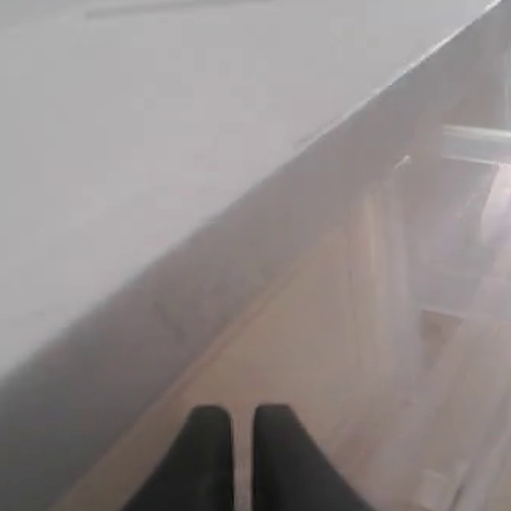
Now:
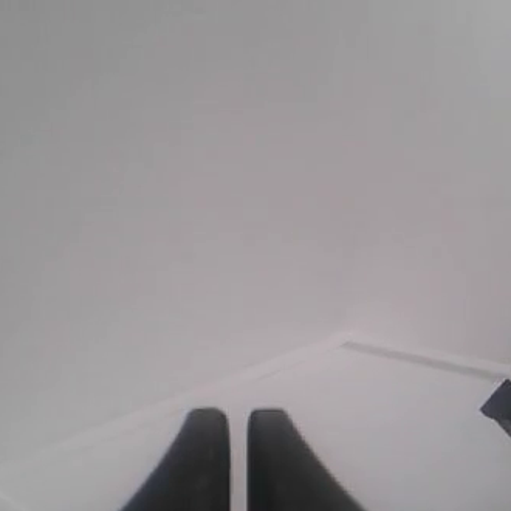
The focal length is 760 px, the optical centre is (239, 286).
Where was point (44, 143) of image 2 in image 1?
out of view
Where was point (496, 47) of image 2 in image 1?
out of view
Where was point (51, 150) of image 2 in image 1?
out of view
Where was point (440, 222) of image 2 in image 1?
out of view
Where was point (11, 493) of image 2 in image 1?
out of view
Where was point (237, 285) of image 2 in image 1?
out of view
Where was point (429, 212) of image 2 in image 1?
out of view
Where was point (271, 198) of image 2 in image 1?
out of view
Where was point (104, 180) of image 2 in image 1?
out of view
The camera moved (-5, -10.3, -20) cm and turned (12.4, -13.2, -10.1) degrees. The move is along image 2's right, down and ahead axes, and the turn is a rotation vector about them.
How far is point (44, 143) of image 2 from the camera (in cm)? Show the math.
In image 1: out of view, so can't triangulate
Estimated depth ≈ 40.8 cm
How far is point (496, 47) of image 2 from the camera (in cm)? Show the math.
In image 1: out of view, so can't triangulate
Estimated depth ≈ 69.7 cm
